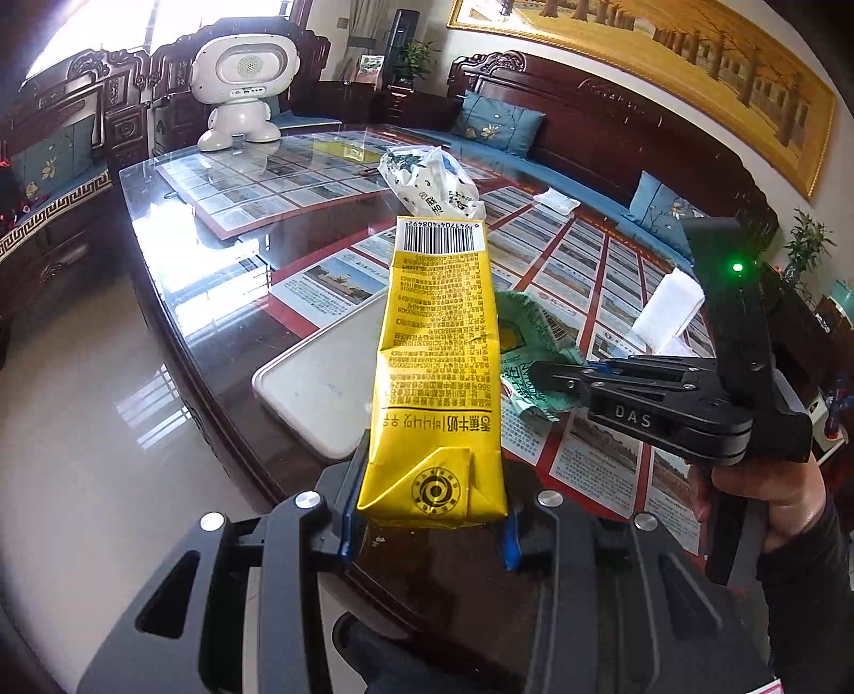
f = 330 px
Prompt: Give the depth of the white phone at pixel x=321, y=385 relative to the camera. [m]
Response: Roughly 0.173 m.

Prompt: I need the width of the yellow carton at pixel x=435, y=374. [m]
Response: That'd be about 0.037 m.

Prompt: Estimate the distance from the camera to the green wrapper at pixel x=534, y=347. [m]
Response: Maybe 0.202 m.

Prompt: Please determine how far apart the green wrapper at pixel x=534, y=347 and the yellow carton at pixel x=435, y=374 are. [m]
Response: 0.125 m or so.

